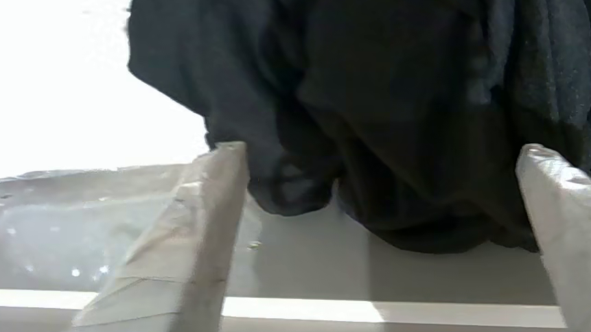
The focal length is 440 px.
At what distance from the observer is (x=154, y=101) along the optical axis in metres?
0.31

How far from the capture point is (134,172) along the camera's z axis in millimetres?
368

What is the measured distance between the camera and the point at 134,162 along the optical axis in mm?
359

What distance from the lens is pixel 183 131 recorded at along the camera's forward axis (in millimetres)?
323

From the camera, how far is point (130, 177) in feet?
1.21

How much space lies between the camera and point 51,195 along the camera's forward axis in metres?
0.39

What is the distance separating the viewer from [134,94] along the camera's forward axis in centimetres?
30.7

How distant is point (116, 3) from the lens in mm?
271

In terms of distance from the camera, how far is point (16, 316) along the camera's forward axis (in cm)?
28.0
